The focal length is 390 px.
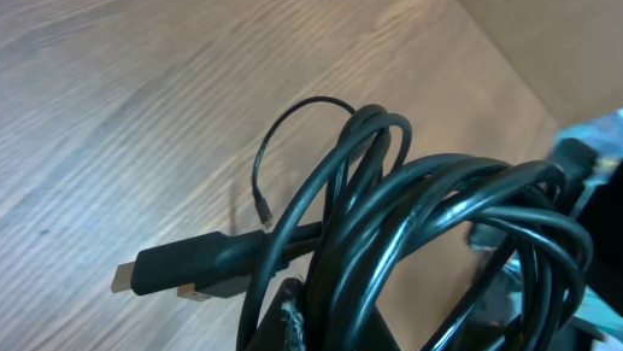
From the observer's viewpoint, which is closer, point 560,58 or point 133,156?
point 133,156

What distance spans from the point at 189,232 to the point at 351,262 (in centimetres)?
35.4

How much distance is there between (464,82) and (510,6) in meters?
0.181

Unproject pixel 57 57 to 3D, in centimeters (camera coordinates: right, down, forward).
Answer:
(-25.2, -11.8, 39.6)

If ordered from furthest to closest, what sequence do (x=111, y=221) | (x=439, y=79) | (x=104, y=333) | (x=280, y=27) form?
(x=439, y=79)
(x=280, y=27)
(x=111, y=221)
(x=104, y=333)

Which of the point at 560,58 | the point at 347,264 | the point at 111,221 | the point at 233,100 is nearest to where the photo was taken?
the point at 347,264

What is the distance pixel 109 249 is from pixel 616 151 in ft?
3.069

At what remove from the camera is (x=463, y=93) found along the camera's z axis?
684mm

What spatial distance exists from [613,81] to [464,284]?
49.3cm

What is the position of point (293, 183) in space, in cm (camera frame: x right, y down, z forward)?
(-2.1, 1.0, 47.9)

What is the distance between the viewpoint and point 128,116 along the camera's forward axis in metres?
0.412

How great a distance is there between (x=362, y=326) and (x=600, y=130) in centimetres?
92.4

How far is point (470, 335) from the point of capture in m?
0.488

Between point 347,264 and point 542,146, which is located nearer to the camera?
point 347,264

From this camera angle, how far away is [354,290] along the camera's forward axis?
0.263 feet

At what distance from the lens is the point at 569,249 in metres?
0.111

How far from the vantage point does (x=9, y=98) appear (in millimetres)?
369

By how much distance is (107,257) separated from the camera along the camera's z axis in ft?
1.220

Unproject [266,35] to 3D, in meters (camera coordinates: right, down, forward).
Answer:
(-0.059, -0.186, 0.519)

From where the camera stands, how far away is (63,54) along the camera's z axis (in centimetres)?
40.0

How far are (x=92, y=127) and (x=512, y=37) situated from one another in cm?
74.4

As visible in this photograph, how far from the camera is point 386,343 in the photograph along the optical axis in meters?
0.064

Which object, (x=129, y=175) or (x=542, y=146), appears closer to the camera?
(x=129, y=175)
